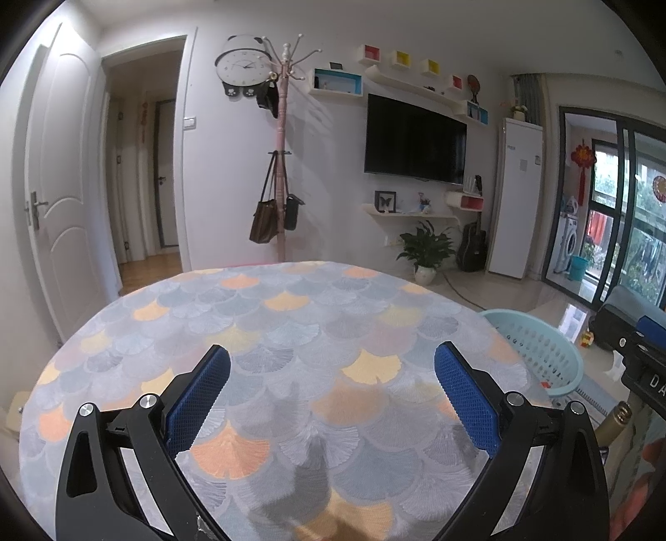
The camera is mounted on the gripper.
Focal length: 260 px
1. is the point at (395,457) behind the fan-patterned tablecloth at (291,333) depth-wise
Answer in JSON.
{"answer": false}
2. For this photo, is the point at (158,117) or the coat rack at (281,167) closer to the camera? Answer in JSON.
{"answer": "coat rack at (281,167)"}
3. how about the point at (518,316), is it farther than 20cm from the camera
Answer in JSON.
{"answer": true}
